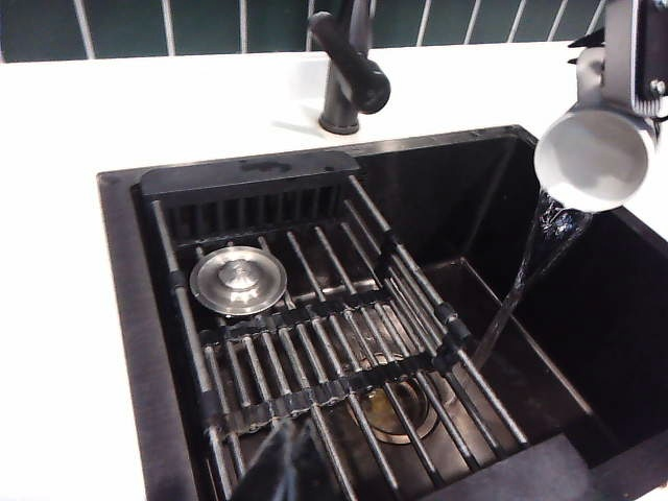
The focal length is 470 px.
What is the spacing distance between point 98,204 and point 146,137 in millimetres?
114

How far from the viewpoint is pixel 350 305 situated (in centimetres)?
44.7

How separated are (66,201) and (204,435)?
0.774 feet

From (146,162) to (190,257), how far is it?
99 mm

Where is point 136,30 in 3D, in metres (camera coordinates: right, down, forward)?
(-0.205, -0.220, 0.473)

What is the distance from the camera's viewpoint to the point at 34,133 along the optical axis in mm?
464

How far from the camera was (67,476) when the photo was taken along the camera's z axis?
0.808 feet

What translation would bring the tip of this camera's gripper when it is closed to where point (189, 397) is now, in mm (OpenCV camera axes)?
(-90, 57, 214)

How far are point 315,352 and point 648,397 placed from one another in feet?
1.15

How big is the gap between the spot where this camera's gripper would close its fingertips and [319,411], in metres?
0.29

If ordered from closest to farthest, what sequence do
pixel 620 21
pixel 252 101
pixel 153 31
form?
pixel 620 21 < pixel 153 31 < pixel 252 101

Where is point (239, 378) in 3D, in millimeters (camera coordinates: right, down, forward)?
(-82, 101, 378)

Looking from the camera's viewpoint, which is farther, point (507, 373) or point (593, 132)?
point (507, 373)

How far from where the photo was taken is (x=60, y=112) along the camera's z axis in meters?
0.48

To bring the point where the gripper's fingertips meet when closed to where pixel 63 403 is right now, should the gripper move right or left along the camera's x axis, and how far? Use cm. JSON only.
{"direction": "left", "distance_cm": 15.2}

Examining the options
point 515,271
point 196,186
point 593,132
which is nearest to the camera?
point 593,132

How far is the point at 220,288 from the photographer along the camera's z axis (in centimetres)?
42.3

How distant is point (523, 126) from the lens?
62.5cm

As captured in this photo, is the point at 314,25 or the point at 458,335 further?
the point at 314,25

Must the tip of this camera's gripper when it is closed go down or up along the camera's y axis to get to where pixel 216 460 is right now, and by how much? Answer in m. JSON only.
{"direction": "down", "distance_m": 0.087}

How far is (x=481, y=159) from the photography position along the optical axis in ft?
1.94

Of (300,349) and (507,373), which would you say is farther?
(507,373)

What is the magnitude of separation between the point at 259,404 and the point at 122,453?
0.389 feet

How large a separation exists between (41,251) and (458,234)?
50.6cm

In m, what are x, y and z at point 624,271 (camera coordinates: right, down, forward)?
(0.290, 0.021, 0.491)

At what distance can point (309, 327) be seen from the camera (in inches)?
17.01

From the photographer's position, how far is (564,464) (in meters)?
0.28
